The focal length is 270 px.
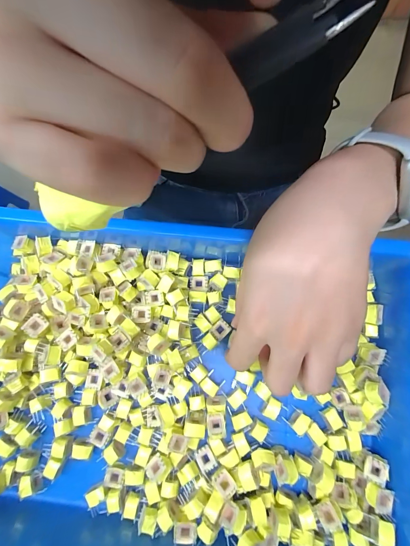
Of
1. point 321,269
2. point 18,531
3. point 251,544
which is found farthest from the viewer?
point 18,531

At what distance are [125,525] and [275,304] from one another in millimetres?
209

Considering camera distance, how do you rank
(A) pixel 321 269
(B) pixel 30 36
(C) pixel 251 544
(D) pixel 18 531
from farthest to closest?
(D) pixel 18 531 > (C) pixel 251 544 > (A) pixel 321 269 > (B) pixel 30 36

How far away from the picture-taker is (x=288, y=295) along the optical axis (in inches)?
6.08

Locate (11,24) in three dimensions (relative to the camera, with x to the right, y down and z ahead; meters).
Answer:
(-0.045, -0.058, 0.063)

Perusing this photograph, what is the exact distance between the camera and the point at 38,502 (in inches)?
8.43

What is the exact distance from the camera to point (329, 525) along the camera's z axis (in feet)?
0.61

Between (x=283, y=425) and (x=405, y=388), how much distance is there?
3.84 inches

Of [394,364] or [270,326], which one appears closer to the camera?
[270,326]

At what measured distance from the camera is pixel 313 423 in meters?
0.22

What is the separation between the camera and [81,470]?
0.22 meters

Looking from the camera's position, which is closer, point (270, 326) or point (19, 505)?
point (270, 326)

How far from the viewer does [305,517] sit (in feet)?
0.61

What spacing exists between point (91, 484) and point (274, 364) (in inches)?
7.40

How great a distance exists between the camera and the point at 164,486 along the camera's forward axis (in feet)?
0.68

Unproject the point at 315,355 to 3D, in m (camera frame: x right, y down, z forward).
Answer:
(0.069, 0.051, 0.166)

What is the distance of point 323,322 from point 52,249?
22.4 cm

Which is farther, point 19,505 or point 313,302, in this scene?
point 19,505

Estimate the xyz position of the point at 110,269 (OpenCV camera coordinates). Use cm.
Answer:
(-8.2, -0.3, 23.1)

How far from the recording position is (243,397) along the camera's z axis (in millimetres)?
221

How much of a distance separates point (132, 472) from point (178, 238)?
0.20m

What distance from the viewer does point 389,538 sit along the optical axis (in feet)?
0.59

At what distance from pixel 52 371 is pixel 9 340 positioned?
0.04 m
